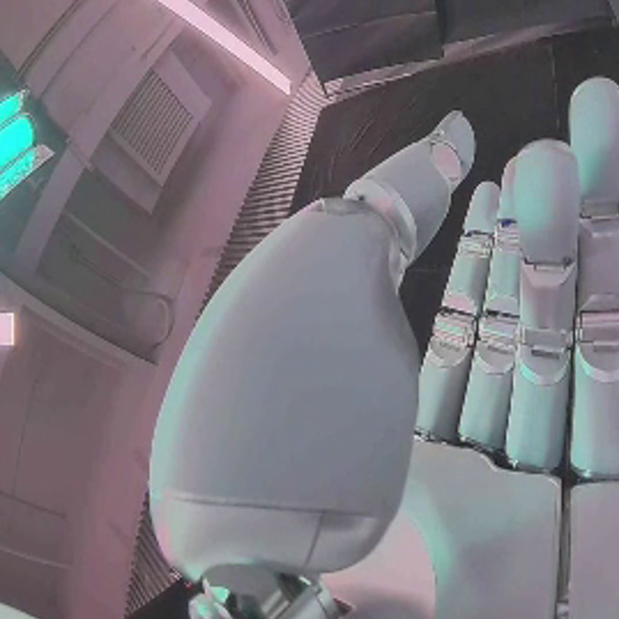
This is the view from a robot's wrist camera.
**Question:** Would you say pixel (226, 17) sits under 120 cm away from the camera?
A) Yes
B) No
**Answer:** B)

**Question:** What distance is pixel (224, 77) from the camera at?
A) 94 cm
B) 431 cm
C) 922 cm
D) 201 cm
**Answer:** D)

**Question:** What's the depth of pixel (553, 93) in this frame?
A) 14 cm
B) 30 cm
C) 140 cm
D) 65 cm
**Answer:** D)

